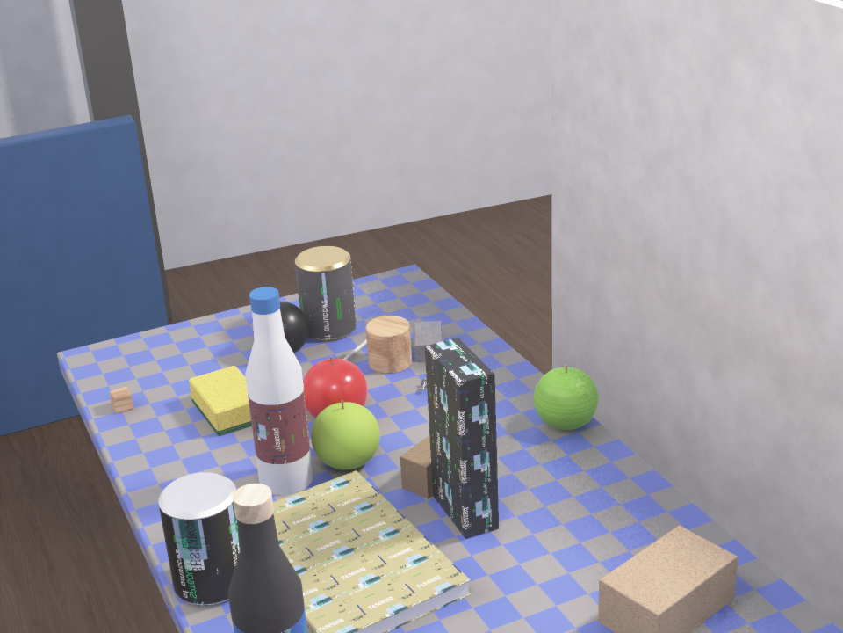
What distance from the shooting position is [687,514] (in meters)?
1.306

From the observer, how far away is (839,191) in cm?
136.3

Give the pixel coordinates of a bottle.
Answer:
[277,401]

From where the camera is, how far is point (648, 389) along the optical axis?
72.11 inches

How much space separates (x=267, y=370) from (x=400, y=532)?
0.712ft

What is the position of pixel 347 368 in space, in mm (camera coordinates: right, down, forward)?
(-87, 61, 1473)

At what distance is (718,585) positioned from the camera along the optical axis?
3.795 feet

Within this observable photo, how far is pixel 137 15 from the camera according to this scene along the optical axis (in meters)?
3.406

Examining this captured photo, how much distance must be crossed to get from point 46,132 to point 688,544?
1992 mm

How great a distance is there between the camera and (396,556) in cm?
123.9

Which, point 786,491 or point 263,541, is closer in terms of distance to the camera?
point 263,541

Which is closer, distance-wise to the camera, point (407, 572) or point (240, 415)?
point (407, 572)

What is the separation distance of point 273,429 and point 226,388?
7.97 inches

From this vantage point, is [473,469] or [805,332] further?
[805,332]

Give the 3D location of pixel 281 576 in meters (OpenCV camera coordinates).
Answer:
(-0.111, 0.206, 0.998)

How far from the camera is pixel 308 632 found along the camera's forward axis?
1.172 meters

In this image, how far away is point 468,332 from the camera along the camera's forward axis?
5.525 feet

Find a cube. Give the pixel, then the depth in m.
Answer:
[121,400], 1.538 m

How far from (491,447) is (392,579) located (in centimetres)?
16.2
